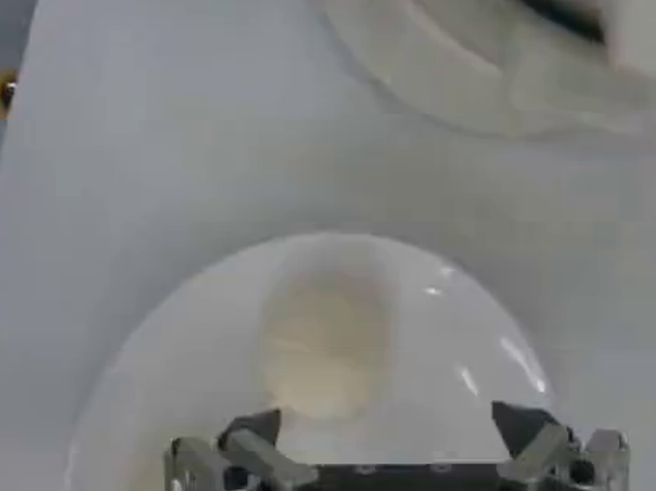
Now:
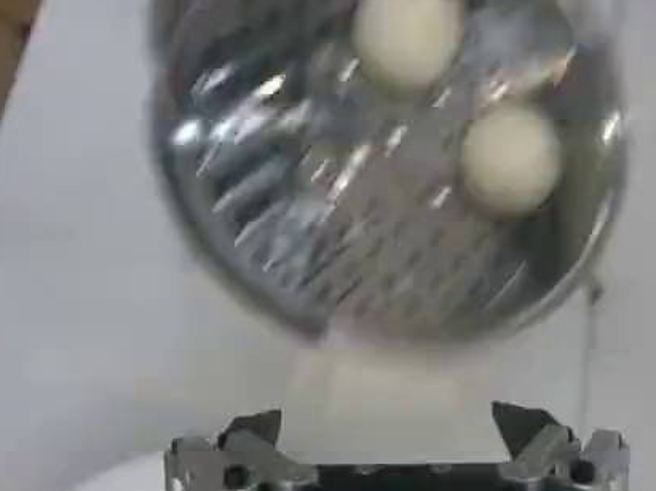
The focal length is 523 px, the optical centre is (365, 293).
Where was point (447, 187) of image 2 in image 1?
out of view
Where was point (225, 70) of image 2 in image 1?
out of view
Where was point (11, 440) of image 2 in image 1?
[123, 223]
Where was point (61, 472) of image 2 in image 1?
[183, 266]
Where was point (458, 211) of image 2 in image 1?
out of view
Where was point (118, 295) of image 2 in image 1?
[237, 58]
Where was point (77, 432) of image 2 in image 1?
[198, 220]
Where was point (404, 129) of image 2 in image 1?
out of view
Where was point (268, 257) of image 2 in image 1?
out of view
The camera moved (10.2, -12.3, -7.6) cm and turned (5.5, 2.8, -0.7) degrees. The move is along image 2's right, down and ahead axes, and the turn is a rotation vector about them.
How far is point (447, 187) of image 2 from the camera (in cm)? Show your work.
In image 1: out of view, so can't triangulate
Depth by eye ≈ 37.5 cm
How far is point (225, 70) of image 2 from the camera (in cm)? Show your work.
In image 1: out of view, so can't triangulate
Depth by eye ≈ 32.3 cm
